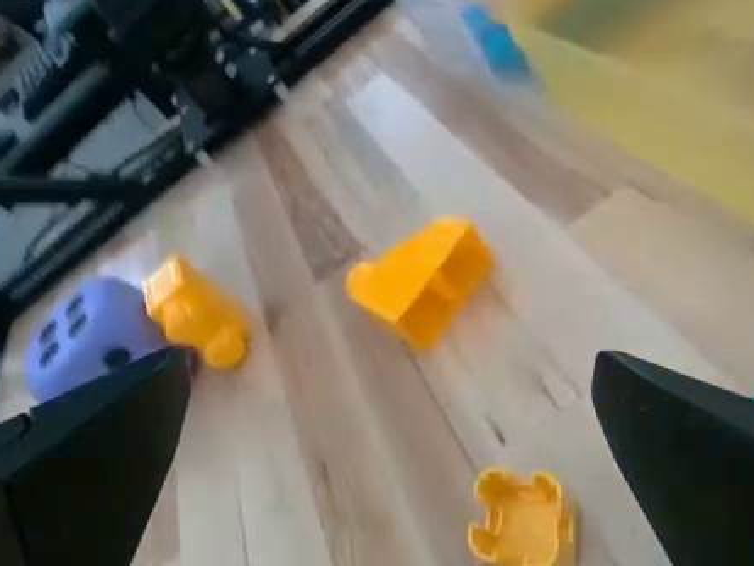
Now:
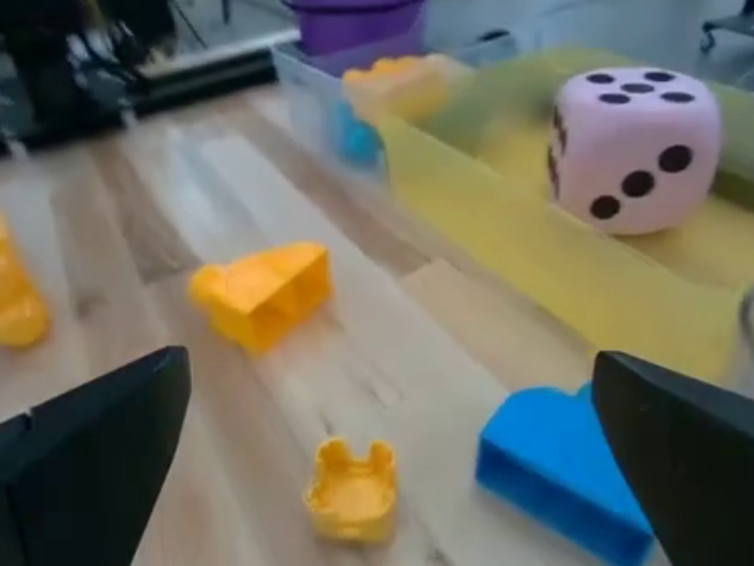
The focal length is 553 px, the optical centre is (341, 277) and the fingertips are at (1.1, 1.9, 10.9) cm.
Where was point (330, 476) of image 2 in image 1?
[498, 506]
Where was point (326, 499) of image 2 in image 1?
[492, 538]
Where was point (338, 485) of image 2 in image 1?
[506, 519]
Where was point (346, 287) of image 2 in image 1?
[509, 248]
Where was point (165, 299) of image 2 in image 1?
[334, 296]
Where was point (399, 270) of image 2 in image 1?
[568, 213]
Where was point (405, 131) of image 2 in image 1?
[536, 36]
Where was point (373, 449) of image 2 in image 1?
[537, 481]
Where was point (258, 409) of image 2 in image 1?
[430, 416]
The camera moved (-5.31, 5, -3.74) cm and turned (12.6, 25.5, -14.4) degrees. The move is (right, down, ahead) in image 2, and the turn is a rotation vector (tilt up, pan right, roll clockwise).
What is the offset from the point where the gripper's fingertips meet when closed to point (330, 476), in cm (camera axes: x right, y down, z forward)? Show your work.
Match in image 1: (498, 506)
Lens distortion: small
Corrected for the turn = (498, 506) rotated by (-12.6, -25.5, 14.4) degrees = (165, 670)
Shift in y = 670 − 476 = 194 px
Pixels from centre = 670 − 277 = 393 px
Depth = (focal length × move down − pixels from centre × move ahead) / shift = (553 × 5 − 393 × (-3.74)) / 194 = (2765 − (-1469.82)) / 194 = 4234.82 / 194 = 21.8 cm
Right of the camera = (x − centre x) × depth / focal length = (330 − 341) × 21.8 / 553 = -0.4 cm
Down from the camera = (y − centre y) × depth / focal length = (476 − 277) × 21.8 / 553 = 7.8 cm
Offset = (right, down, depth) − fingertips = (-0.4, 7.8, 21.8) − (1.1, 1.9, 10.9) = (-1.5, 5.9, 10.9) cm
Would the fingertips close on that exact spot? no
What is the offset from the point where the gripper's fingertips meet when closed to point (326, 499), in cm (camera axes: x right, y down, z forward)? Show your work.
Match in image 1: (492, 538)
Lens distortion: small
Corrected for the turn = (492, 538) rotated by (-12.6, -25.5, 14.4) degrees = (148, 712)
Shift in y = 712 − 499 = 213 px
Pixels from centre = 712 − 277 = 435 px
Depth = (focal length × move down − pixels from centre × move ahead) / shift = (553 × 5 − 435 × (-3.74)) / 213 = (2765 − (-1626.9)) / 213 = 4391.9 / 213 = 20.6 cm
Right of the camera = (x − centre x) × depth / focal length = (326 − 341) × 20.6 / 553 = -0.6 cm
Down from the camera = (y − centre y) × depth / focal length = (499 − 277) × 20.6 / 553 = 8.3 cm
Offset = (right, down, depth) − fingertips = (-0.6, 8.3, 20.6) − (1.1, 1.9, 10.9) = (-1.7, 6.4, 9.7) cm
Would the fingertips close on that exact spot? no
